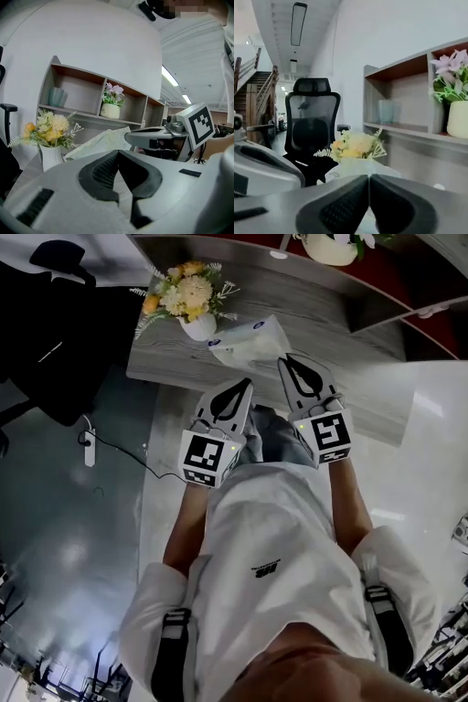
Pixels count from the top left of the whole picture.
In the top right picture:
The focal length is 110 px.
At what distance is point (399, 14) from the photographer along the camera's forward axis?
17.75 inches

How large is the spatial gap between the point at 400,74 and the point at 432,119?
26.4 cm

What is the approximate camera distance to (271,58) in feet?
10.071

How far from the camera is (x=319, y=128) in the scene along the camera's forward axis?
1.052 meters

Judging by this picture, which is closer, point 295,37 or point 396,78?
point 396,78

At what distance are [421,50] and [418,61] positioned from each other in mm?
152

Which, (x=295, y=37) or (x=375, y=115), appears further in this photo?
(x=295, y=37)

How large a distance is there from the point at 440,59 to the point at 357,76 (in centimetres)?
68.5

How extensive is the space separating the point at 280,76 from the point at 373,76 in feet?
15.950

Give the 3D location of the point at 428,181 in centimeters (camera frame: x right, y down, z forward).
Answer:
(28.7, 25.0, 34.0)

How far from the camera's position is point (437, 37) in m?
0.295

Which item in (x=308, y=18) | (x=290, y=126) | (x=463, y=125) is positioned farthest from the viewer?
(x=308, y=18)

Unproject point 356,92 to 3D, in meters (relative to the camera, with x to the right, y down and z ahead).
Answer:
(0.038, -0.185, 0.857)

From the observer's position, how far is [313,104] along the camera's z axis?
1103mm

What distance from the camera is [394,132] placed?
507mm

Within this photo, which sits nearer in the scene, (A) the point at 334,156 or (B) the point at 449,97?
(B) the point at 449,97

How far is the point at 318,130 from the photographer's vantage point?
3.443ft

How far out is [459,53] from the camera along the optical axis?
15.1cm

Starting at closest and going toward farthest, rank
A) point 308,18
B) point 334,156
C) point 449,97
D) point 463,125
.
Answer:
point 463,125, point 449,97, point 334,156, point 308,18

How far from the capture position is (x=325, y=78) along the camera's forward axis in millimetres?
1110

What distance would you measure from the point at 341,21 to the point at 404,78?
4.756 ft

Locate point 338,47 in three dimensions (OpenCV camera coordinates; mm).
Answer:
(-167, -839, 1283)

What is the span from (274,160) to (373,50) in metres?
0.757
